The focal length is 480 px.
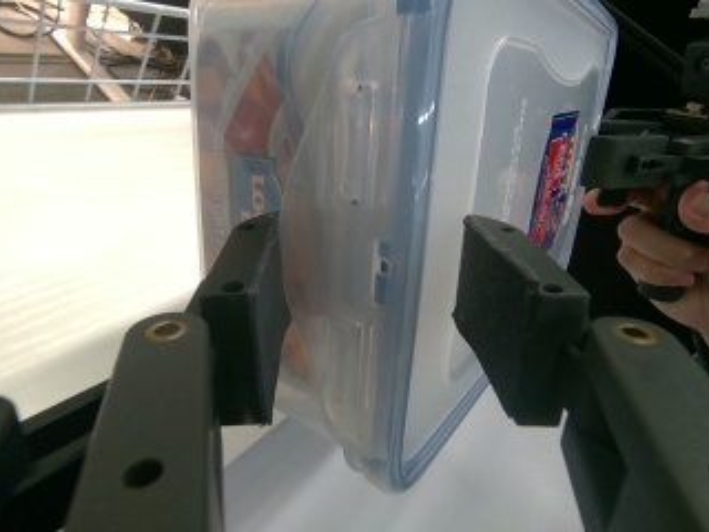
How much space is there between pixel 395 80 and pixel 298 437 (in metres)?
0.353

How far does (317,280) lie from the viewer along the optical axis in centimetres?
12.4

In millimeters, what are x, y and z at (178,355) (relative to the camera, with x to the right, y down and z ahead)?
(-25, 13, 69)

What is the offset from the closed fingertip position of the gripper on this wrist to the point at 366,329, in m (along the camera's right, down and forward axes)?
(-0.004, 0.013, 0.007)

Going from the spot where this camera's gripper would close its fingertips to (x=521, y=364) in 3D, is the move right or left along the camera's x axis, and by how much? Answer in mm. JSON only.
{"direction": "right", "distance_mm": 22}

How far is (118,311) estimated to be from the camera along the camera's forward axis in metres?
0.374

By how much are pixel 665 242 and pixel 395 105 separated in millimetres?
249

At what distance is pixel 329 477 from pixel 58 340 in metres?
0.229

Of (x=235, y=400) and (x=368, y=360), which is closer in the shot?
(x=235, y=400)

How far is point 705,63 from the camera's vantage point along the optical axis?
27.0cm

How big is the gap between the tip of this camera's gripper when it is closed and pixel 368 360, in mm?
24

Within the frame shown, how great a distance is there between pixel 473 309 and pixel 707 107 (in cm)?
26.3

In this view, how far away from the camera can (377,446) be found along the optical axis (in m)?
0.136

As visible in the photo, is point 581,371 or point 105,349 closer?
point 581,371

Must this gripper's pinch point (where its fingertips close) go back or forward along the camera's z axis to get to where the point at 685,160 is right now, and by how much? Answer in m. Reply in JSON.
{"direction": "forward", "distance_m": 0.111}

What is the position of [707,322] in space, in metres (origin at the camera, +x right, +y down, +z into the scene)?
(0.212, 0.034, 0.293)

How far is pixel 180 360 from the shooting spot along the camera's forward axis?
68 mm

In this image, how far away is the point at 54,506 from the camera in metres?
0.062

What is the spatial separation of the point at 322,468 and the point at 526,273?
0.347m

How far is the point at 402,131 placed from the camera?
0.098 meters

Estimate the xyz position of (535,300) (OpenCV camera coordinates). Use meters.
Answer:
(0.030, 0.006, 0.080)

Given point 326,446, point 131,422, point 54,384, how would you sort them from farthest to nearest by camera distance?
point 326,446 → point 54,384 → point 131,422

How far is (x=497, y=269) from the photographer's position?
0.308 feet

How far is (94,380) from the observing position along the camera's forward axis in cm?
32.8

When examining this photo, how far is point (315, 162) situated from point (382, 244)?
0.087 ft

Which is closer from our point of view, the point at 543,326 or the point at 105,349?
the point at 543,326

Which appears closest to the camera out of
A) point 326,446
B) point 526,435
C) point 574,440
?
point 574,440
